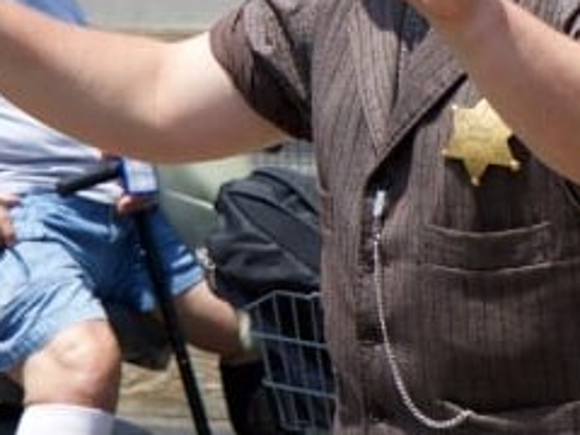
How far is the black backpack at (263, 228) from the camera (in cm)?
466.4
